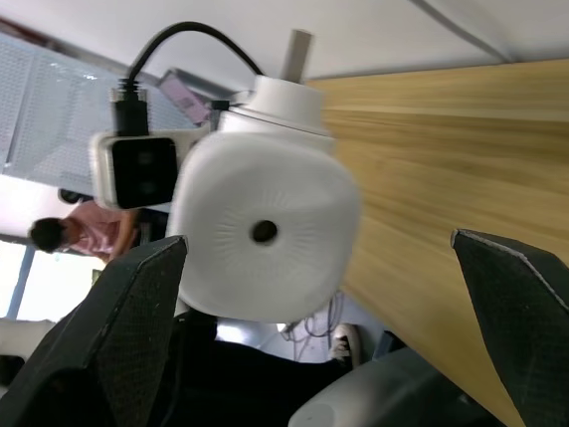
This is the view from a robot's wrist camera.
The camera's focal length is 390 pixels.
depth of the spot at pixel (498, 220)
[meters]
Somewhere near 0.341 m.
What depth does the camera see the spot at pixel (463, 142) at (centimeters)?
39.2 cm or so.
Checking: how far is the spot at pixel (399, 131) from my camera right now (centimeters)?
47.6 cm, roughly.
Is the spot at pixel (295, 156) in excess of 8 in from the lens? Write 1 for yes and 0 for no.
0
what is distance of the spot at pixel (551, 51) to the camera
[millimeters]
Close to 337 mm.
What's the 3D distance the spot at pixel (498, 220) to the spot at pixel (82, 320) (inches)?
The distance is about 14.0 in.
